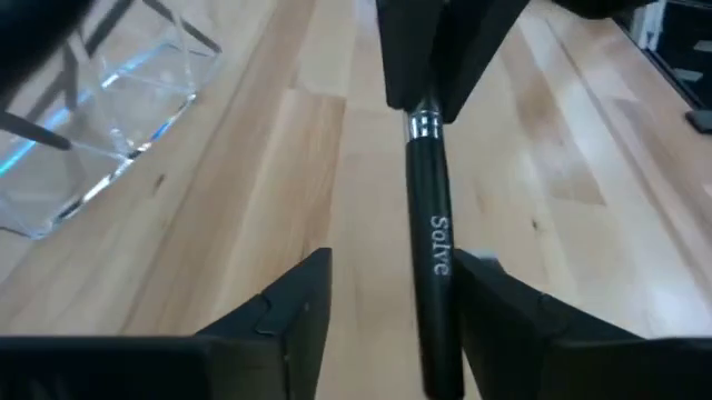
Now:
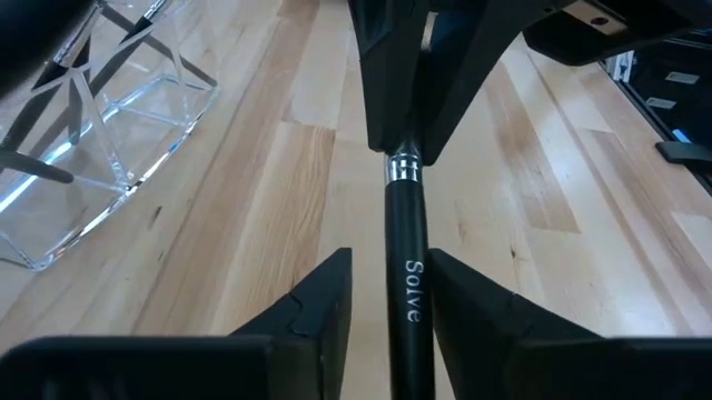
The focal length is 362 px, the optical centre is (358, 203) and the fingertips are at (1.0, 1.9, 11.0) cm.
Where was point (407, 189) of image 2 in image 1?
[429, 146]
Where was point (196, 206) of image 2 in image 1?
[200, 174]
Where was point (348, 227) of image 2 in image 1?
[361, 197]
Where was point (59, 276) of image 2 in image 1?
[58, 244]
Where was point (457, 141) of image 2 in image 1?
[474, 109]
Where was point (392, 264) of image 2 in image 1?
[416, 220]
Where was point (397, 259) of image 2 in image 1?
[421, 215]
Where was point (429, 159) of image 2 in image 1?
[450, 116]
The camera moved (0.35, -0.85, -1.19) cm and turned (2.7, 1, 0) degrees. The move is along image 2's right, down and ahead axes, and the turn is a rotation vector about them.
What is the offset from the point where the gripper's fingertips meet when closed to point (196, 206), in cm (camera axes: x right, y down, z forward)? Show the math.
Match in image 1: (200, 174)
Lens distortion: small
Corrected for the turn = (200, 174) rotated by (-2.7, -1, 0) degrees = (193, 191)
Shift in y = 191 − 206 = -15 px
Pixels from centre = 191 − 203 = -12 px
Depth = (focal length × move down − pixels from centre × move ahead) ÷ shift = (362 × (-0.85) − (-12) × (-1.19)) ÷ (-15) = (-307.7 − 14.28) ÷ (-15) = -321.98 ÷ (-15) = 21.5 cm
Right of the camera = (x − centre x) × depth ÷ focal length = (196 − 358) × 21.5 ÷ 362 = -9.6 cm
Down from the camera = (y − centre y) × depth ÷ focal length = (206 − 203) × 21.5 ÷ 362 = 0.2 cm
From the fingertips = (right, down, depth) − fingertips = (-9.6, 0.2, 21.5) − (1.0, 1.9, 11.0) = (-10.6, -1.7, 10.5) cm
Between the fingers? no
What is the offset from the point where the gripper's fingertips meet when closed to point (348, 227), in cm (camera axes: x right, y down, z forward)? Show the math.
Match in image 1: (361, 197)
Lens distortion: small
Corrected for the turn = (361, 197) rotated by (-2.7, -1, 0) degrees = (355, 214)
Shift in y = 214 − 227 = -13 px
Pixels from centre = 214 − 203 = 11 px
Depth = (focal length × move down − pixels from centre × move ahead) ÷ shift = (362 × (-0.85) − 11 × (-1.19)) ÷ (-13) = (-307.7 − (-13.09)) ÷ (-13) = -294.61 ÷ (-13) = 22.7 cm
Right of the camera = (x − centre x) × depth ÷ focal length = (348 − 358) × 22.7 ÷ 362 = -0.6 cm
Down from the camera = (y − centre y) × depth ÷ focal length = (227 − 203) × 22.7 ÷ 362 = 1.5 cm
From the fingertips = (right, down, depth) − fingertips = (-0.6, 1.5, 22.7) − (1.0, 1.9, 11.0) = (-1.6, -0.4, 11.7) cm
Between the fingers? no
